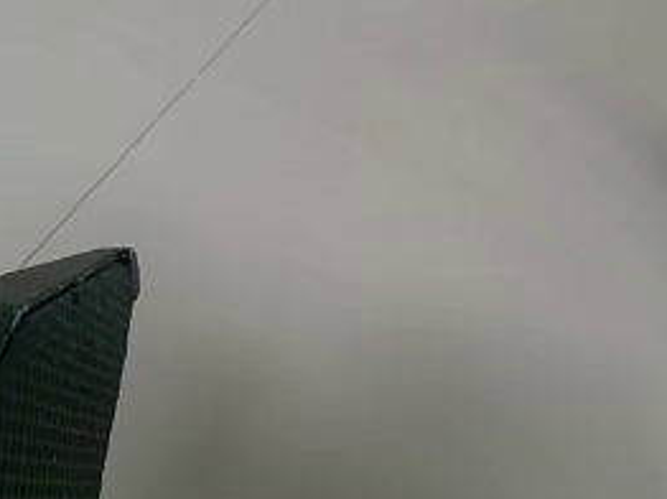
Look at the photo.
spatial distance the spot at x=156, y=154 to the spot at x=105, y=266 (centimeters) = 17
depth to the spot at x=609, y=268 (centimeters) = 23
spatial distance the spot at x=113, y=100 to the spot at x=334, y=82 (centimeters) = 6
Euclidean distance the spot at x=14, y=434 to the spot at x=609, y=268 (centimeters) = 18
the spot at x=169, y=151 distance to camera (centimeters) = 27
